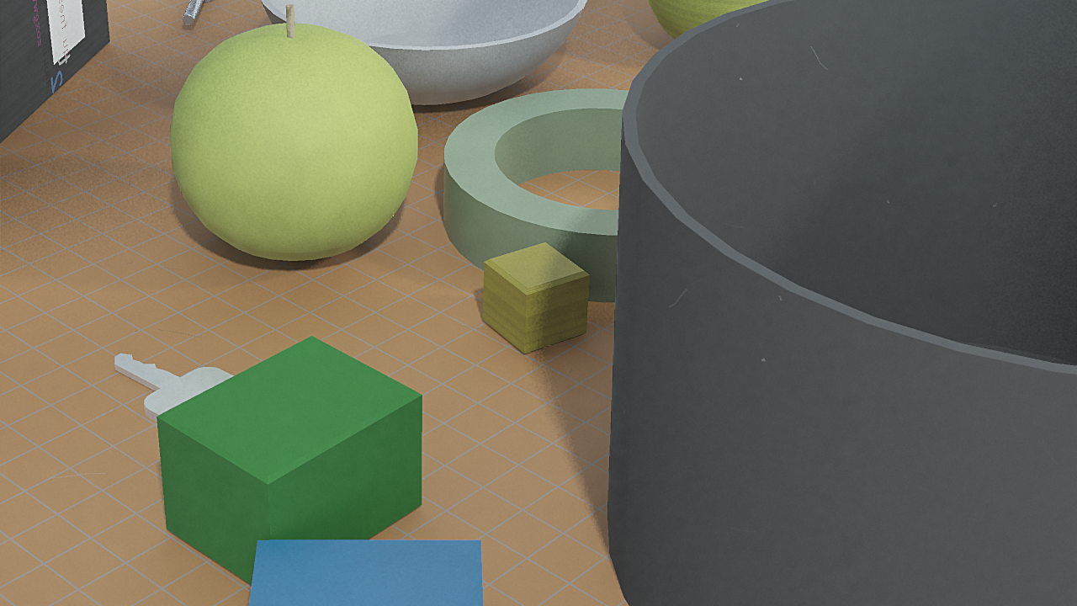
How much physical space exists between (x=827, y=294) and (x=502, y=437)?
0.108 meters

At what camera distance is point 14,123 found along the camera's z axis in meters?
0.651

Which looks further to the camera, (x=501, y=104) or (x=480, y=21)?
(x=480, y=21)

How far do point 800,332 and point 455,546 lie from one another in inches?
4.56

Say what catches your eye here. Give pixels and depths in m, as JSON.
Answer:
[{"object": "bowl", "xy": [447, 27], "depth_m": 0.737}]

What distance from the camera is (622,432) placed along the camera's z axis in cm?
42.7

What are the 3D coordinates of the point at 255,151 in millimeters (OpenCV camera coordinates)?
(-84, -45, 534)

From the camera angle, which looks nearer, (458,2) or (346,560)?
(346,560)

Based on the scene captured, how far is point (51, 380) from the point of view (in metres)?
0.515

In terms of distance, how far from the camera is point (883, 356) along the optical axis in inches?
13.27

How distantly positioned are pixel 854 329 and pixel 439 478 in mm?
172

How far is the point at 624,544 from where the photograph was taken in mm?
436

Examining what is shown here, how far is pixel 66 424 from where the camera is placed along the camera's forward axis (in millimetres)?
497

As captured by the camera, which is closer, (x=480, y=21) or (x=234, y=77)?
(x=234, y=77)

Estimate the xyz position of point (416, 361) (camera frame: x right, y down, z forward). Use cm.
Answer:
(-3.6, 1.7, 53.1)

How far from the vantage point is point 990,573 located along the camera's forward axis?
1.150ft

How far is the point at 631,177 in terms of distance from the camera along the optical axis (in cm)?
39.4

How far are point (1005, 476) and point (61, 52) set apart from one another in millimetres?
454
